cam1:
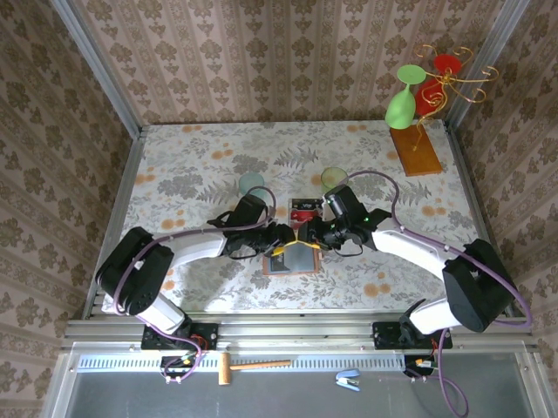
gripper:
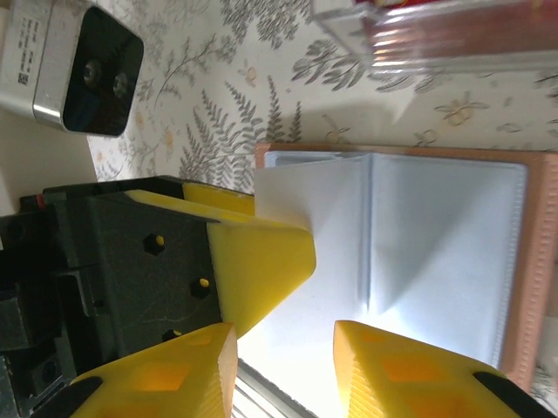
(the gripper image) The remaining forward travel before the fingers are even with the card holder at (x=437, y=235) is 5.7 centimetres.
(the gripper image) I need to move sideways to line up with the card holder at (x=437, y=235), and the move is 6.6 centimetres to the right.
